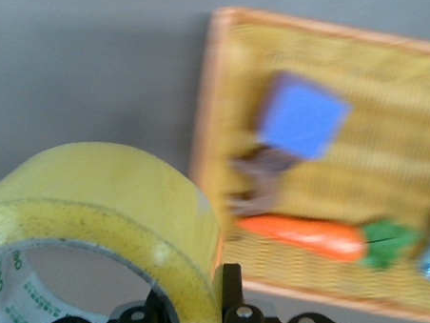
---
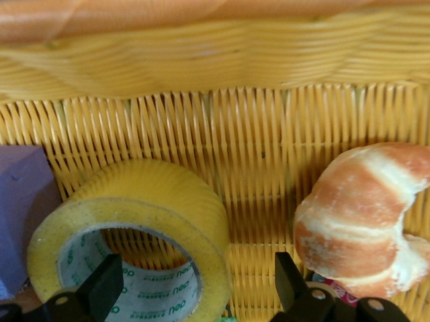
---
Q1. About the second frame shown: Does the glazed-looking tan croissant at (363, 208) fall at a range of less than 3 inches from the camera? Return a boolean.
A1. false

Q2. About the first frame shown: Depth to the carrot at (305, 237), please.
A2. 16.9 inches from the camera.

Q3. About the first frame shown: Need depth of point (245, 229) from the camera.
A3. Somewhere near 17.7 inches.

